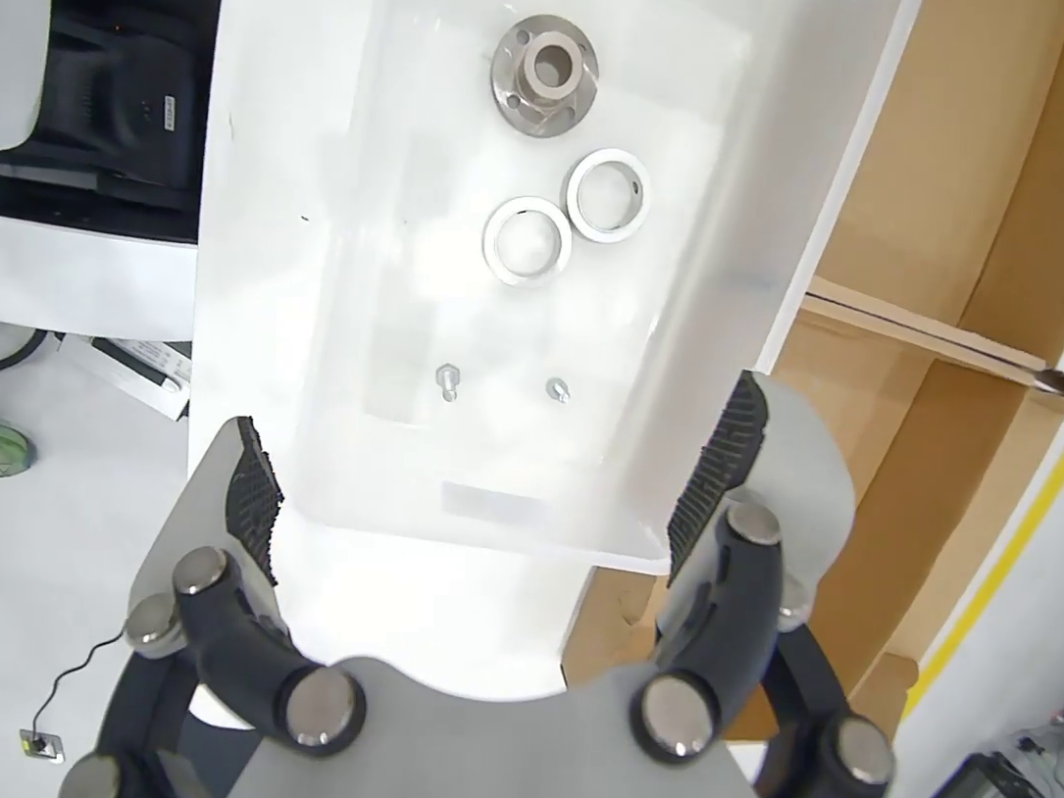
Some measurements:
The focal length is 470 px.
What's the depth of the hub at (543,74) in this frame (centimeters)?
23.3 centimeters.
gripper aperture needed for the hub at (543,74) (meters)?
0.056 meters.
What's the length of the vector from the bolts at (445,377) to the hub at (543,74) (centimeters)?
17.2 centimeters.
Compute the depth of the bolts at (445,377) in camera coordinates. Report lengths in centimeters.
29.1 centimeters.
